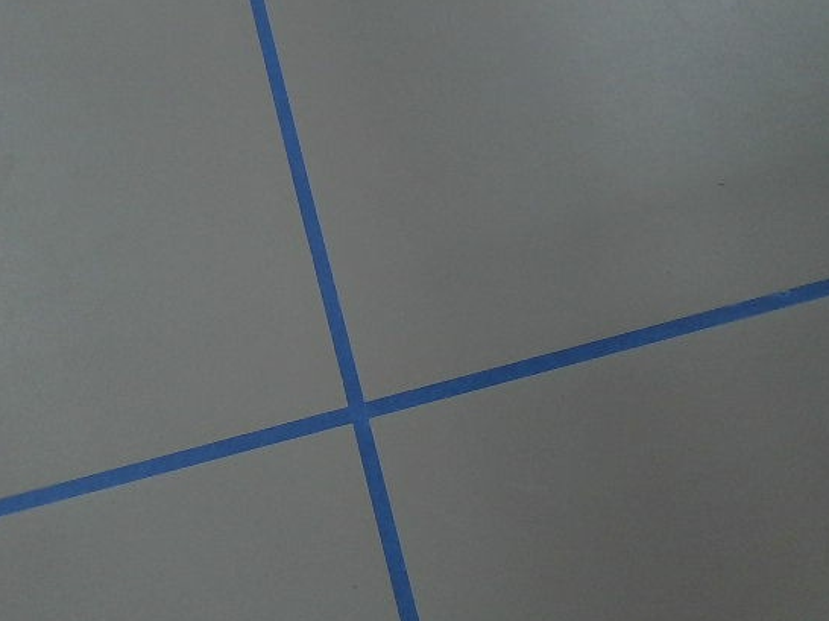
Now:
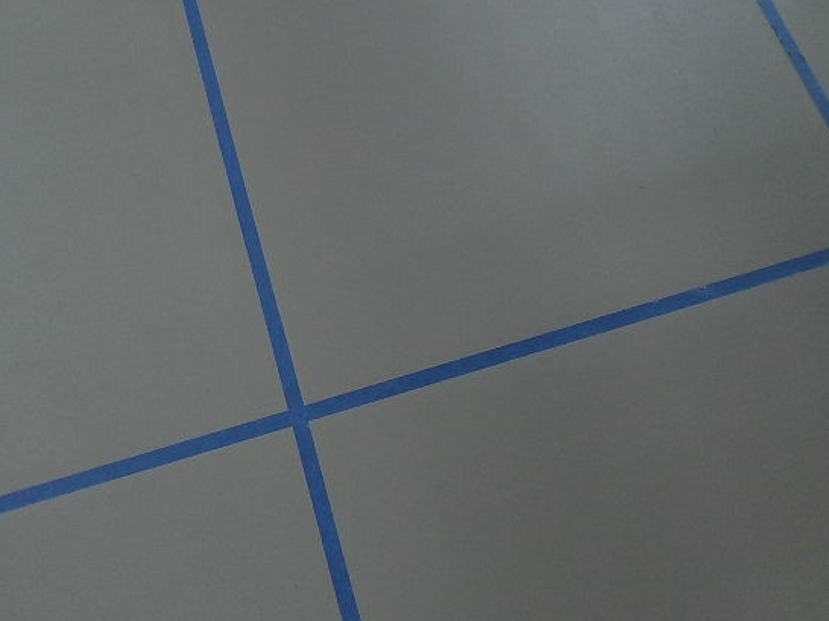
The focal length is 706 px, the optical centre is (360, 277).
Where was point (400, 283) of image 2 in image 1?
[465, 279]
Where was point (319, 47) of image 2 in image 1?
[384, 34]
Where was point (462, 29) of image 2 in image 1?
[533, 16]
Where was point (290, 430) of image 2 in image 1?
[350, 427]
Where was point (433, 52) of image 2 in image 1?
[503, 39]
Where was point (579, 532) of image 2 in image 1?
[649, 542]
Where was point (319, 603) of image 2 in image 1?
[378, 604]
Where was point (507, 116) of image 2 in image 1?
[580, 107]
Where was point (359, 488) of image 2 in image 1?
[420, 488]
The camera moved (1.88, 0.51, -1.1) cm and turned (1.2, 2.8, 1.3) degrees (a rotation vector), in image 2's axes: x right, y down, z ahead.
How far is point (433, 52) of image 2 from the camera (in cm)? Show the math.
Match in image 1: (503, 39)
Lens distortion: small
Without the rotation = (503, 39) rotated by (-1.2, -2.8, -1.3) degrees = (461, 55)
Shift in x = 461 − 433 = 28 px
Pixels from centre = 461 − 360 = 101 px
Depth = (focal length × move right − pixels from centre × move ahead) / shift = (706 × 1.88 − 101 × (-1.1)) / 28 = (1327.28 − (-111.1)) / 28 = 1438.38 / 28 = 51.4 cm
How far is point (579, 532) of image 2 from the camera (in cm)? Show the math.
Match in image 1: (649, 542)
Lens distortion: small
Without the rotation = (649, 542) rotated by (-1.2, -2.8, -1.3) degrees = (618, 548)
Shift in x = 618 − 579 = 39 px
Pixels from centre = 618 − 360 = 258 px
Depth = (focal length × move right − pixels from centre × move ahead) / shift = (706 × 1.88 − 258 × (-1.1)) / 39 = (1327.28 − (-283.8)) / 39 = 1611.08 / 39 = 41.3 cm
